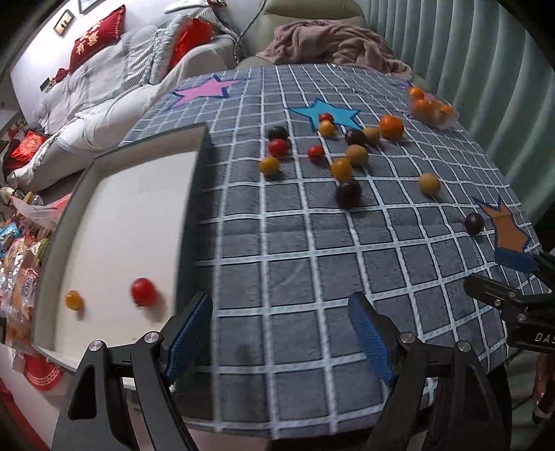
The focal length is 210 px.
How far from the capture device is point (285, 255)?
17.2 centimetres

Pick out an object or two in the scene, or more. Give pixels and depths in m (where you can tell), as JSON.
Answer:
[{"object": "larger orange", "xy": [391, 127], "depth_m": 0.245}, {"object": "grey checked cloth", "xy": [295, 250], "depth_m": 0.175}, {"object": "yellow fruit", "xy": [74, 299]}, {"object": "white tray", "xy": [114, 222], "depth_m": 0.195}, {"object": "red fruit", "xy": [143, 292], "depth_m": 0.134}]

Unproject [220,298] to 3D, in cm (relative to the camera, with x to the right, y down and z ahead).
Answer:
(-4.5, 4.7, 15.5)

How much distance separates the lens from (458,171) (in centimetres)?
23.3

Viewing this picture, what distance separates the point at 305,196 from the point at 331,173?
4.8 centimetres

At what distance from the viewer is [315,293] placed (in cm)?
15.5

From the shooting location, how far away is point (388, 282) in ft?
0.512

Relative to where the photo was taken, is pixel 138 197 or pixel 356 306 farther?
pixel 138 197

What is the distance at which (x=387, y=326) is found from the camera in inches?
3.09

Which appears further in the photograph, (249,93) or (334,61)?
(334,61)

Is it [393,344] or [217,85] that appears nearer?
[393,344]

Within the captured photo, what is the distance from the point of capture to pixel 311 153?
8.78 inches

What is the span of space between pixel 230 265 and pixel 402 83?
710 mm

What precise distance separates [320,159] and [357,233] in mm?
103

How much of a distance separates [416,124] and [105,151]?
5.066 feet

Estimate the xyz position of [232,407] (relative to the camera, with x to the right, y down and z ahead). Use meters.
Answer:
(-0.032, 0.116, 0.110)

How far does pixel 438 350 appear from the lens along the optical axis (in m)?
0.061

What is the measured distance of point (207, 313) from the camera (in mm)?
106
